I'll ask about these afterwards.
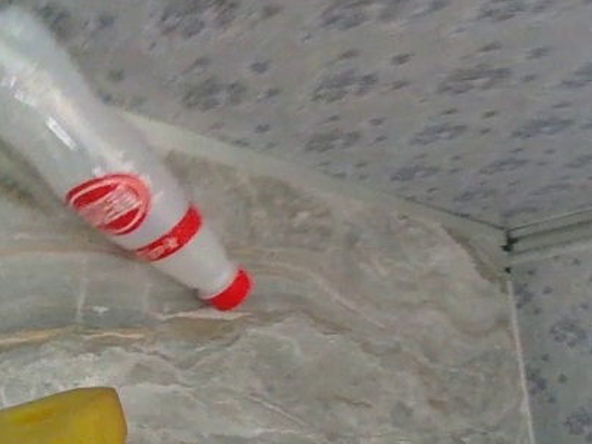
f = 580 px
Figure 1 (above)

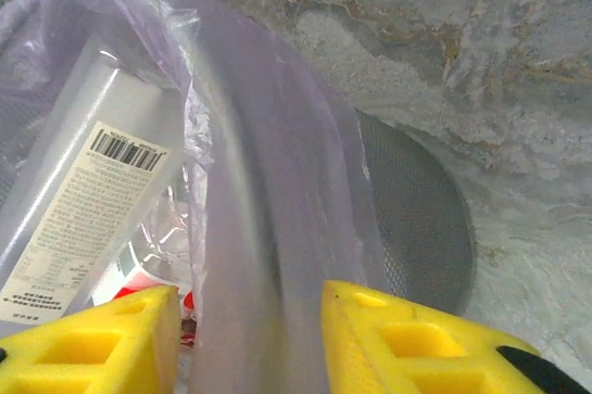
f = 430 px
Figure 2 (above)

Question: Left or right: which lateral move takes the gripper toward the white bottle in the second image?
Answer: left

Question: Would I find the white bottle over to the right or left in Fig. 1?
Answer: left

